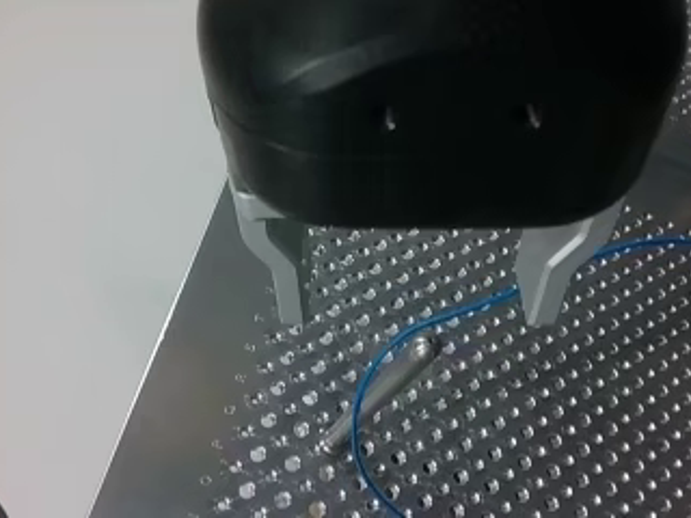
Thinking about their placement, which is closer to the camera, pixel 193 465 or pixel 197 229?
pixel 193 465

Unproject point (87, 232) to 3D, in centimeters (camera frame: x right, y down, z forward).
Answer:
(-15.7, -1.6, 40.7)

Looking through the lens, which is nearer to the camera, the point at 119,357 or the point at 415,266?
the point at 119,357

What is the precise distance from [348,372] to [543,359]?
0.453 ft

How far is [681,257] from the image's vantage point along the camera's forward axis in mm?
521

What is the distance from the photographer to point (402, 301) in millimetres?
437

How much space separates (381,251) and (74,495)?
9.24 inches

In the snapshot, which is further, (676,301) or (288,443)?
(676,301)

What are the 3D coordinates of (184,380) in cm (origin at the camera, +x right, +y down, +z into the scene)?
(-9.2, 7.0, 37.6)

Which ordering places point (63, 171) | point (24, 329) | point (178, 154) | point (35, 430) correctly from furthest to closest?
point (178, 154) → point (63, 171) → point (24, 329) → point (35, 430)

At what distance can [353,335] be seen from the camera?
415 millimetres

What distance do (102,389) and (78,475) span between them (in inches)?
1.83

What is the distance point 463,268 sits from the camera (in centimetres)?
46.1

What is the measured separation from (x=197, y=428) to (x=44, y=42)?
0.972 ft

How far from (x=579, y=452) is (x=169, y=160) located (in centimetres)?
33.3

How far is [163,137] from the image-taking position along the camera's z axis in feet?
1.496

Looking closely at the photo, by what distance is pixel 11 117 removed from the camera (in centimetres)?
43.5

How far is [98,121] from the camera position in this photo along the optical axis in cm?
45.0

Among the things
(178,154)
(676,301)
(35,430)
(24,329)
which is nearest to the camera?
(35,430)

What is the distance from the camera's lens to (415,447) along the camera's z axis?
0.394 metres

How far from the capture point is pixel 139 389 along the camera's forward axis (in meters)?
0.367

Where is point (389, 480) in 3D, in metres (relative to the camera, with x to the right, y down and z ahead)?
(0.026, 0.129, 0.377)

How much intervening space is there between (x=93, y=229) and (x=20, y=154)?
0.071 metres
